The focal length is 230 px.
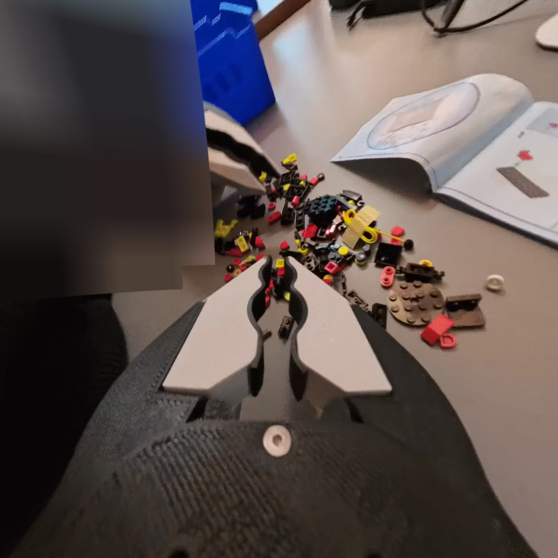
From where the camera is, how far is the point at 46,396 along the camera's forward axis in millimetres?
179

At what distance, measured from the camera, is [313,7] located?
1.687 feet

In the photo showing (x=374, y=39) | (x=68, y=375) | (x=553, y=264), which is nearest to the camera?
(x=553, y=264)

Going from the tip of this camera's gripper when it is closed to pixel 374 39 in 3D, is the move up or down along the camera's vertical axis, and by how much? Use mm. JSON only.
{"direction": "up", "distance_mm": 331}

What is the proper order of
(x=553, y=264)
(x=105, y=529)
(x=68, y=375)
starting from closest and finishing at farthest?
(x=105, y=529), (x=553, y=264), (x=68, y=375)

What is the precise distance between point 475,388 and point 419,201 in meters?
0.136

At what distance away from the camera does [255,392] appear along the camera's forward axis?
5.23 inches

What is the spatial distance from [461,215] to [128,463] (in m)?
0.218

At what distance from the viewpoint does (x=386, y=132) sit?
219mm

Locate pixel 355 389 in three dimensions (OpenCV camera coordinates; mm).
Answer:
(21, 30, 64)

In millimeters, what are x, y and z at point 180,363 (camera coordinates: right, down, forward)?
(-29, 25, 70)

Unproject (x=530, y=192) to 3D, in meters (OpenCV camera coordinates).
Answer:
(0.165, -0.056, 0.153)

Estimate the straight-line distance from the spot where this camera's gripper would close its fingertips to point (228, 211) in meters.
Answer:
0.167

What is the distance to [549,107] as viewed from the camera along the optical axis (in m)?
0.172

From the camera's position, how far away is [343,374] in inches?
2.67

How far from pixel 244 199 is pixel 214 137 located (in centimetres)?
7.2

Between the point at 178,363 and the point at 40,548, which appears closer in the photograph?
the point at 40,548

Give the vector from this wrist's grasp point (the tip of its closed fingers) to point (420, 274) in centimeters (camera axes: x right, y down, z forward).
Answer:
(9.2, 1.1, 0.0)

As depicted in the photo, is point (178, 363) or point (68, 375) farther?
point (68, 375)

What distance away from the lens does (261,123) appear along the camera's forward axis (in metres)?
0.366

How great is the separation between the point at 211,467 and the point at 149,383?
3.1 centimetres

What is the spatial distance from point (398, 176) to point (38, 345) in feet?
1.101

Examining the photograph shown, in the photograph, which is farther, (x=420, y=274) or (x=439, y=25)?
(x=439, y=25)

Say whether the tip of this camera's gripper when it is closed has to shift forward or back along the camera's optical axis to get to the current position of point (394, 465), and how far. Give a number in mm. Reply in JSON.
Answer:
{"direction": "back", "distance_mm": 106}

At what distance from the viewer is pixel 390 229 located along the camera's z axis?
0.615ft

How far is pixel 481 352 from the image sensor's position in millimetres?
129
